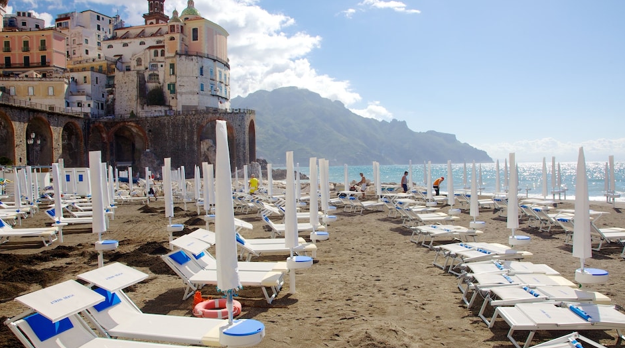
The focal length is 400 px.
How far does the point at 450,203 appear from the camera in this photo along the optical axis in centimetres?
1158

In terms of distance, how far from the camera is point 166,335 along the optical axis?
12.3 feet

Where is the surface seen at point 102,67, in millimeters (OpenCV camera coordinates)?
(-23745, -12096, 45779)

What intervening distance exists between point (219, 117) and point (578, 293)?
129 feet

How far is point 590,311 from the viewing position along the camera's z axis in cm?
386

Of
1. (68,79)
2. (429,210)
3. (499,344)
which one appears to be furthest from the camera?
(68,79)

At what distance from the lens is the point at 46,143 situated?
111ft

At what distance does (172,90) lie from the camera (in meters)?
44.0

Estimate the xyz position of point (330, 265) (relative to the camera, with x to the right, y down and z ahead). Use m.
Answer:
(0.32, 1.66, 7.28)

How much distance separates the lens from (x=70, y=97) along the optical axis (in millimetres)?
41275

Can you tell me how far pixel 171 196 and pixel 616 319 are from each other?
27.5ft

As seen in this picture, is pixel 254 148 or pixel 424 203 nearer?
pixel 424 203

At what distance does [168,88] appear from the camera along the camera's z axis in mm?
44207

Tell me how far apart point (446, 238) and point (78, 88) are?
145 ft

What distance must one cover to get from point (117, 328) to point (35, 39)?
4987 centimetres

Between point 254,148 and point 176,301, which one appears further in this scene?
point 254,148

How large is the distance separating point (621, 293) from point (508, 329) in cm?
222

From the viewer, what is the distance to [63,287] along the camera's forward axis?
3772 mm

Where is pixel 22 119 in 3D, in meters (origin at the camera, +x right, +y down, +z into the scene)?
(-20.93, -3.93, 29.36)

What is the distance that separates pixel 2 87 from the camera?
37679 millimetres

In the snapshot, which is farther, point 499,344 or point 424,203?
point 424,203

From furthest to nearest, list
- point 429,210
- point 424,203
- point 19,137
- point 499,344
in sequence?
point 19,137 > point 424,203 > point 429,210 > point 499,344

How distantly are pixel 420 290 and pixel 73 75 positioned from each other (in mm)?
47148
